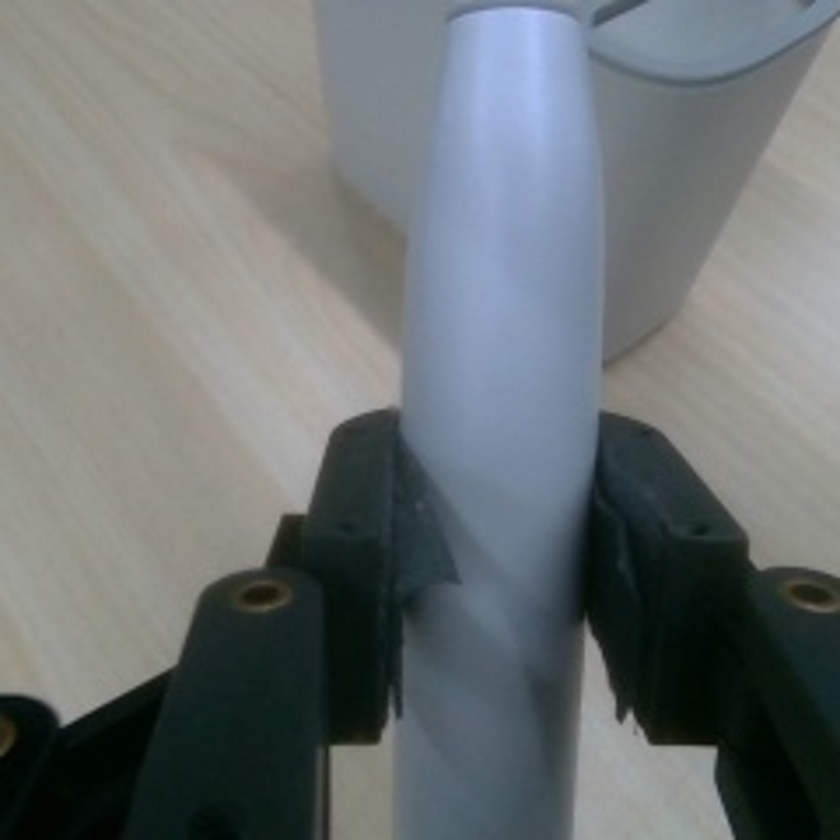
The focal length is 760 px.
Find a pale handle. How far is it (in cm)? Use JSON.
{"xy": [502, 264], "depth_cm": 8.5}
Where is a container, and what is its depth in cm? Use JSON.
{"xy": [701, 159], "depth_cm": 18.0}
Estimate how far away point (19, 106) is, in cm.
31.8
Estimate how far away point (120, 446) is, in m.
0.239
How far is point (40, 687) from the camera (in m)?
0.201
